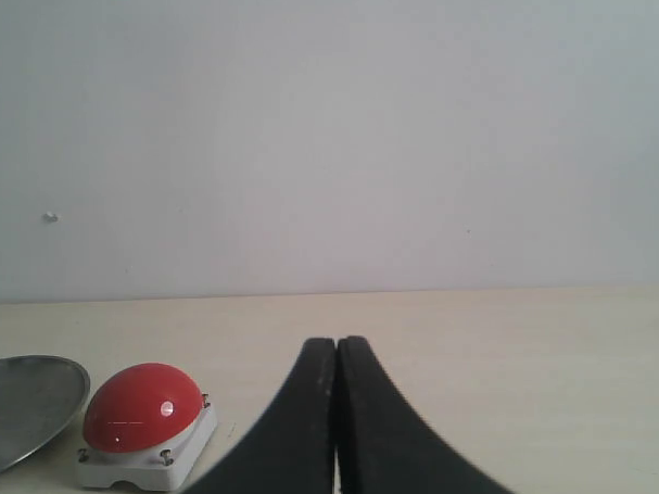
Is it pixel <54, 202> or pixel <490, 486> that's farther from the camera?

Pixel <54, 202>

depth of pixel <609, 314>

About 61.3 cm

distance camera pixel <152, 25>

About 60.3 cm

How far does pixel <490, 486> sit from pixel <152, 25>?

About 64.4 cm

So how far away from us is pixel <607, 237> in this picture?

About 66.7 cm

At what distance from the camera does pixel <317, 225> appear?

About 68.4 cm

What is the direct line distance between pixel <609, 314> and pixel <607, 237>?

About 10.7 cm

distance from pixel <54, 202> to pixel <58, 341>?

About 18.0 cm

